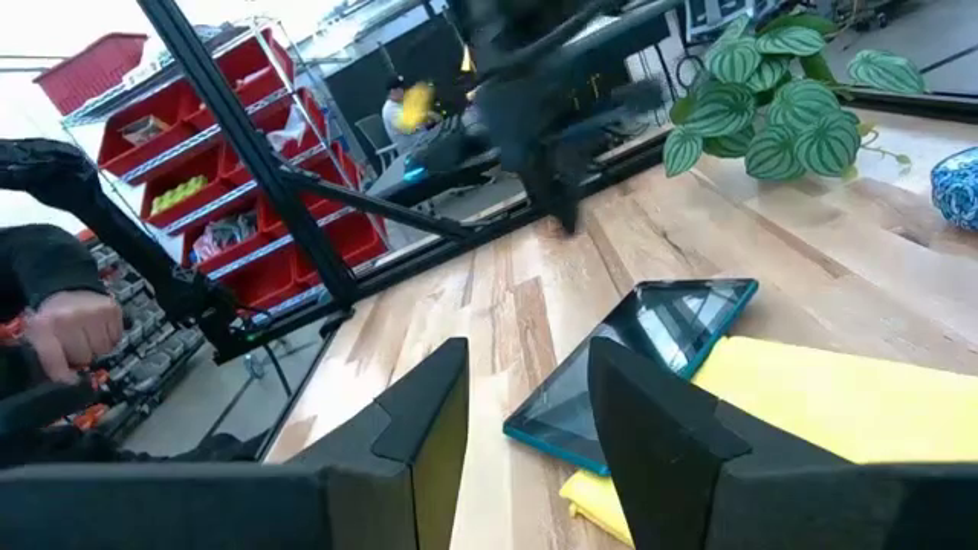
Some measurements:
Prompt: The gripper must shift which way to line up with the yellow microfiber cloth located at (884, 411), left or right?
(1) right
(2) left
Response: (1) right

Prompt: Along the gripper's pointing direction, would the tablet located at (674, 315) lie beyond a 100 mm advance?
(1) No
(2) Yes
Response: (2) Yes

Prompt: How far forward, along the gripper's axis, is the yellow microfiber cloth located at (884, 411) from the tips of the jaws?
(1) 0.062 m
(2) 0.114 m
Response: (2) 0.114 m

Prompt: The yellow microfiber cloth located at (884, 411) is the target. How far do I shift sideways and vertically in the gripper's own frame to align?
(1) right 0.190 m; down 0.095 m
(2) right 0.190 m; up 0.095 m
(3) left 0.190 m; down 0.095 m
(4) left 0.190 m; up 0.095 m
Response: (1) right 0.190 m; down 0.095 m

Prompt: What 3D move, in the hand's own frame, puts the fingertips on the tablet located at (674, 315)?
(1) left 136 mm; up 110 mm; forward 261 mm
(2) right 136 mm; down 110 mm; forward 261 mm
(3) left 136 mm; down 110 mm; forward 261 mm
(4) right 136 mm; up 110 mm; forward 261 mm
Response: (2) right 136 mm; down 110 mm; forward 261 mm

